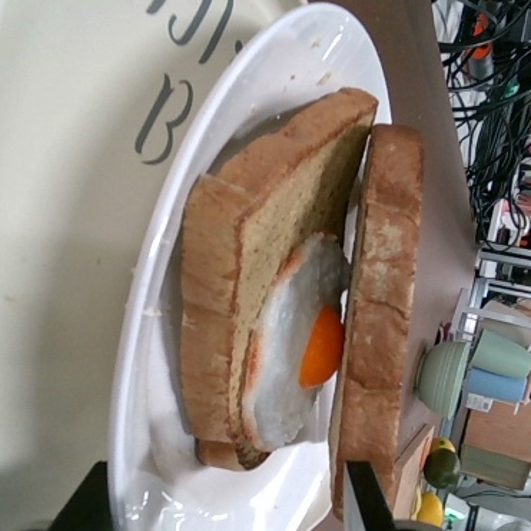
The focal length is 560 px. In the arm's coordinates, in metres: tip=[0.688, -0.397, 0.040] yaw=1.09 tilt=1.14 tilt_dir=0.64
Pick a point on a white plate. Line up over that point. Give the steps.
White plate: at (202, 530)
Going straight down, the gripper lands at: (158, 455)
Offset right in the picture ≈ 0.012 m
Offset up in the picture ≈ -0.049 m
Picture right, in the arm's axes = (cos(yaw), sin(yaw)) = (cos(1.09), sin(1.09)) = (0.462, 0.887)
Picture up, in the arm's axes = (-sin(yaw), cos(yaw)) = (-0.887, 0.462)
Move = offset right × picture right + offset up × picture up = 0.012 × (0.462, 0.887) + (-0.049) × (-0.887, 0.462) = (0.049, -0.012) m
Target = tip + move = (0.688, -0.397) + (0.049, -0.012) = (0.737, -0.409) m
Distance to move = √(0.049² + (-0.012)²) = 0.050 m
Lined up before the move (within 0.02 m)? 0.050 ≥ 0.02, so no
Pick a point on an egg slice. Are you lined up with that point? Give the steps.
Egg slice: at (298, 334)
Going straight down, the gripper lands at: (158, 455)
Offset right in the picture ≈ 0.052 m
Offset up in the picture ≈ 0.022 m
Picture right, in the arm's axes = (cos(yaw), sin(yaw)) = (cos(1.09), sin(1.09)) = (0.462, 0.887)
Picture up, in the arm's axes = (-sin(yaw), cos(yaw)) = (-0.887, 0.462)
Move = offset right × picture right + offset up × picture up = 0.052 × (0.462, 0.887) + 0.022 × (-0.887, 0.462) = (0.005, 0.056) m
Target = tip + move = (0.688, -0.397) + (0.005, 0.056) = (0.693, -0.341) m
Distance to move = √(0.005² + 0.056²) = 0.056 m
Lined up (within 0.02 m)? 0.056 ≥ 0.02, so no
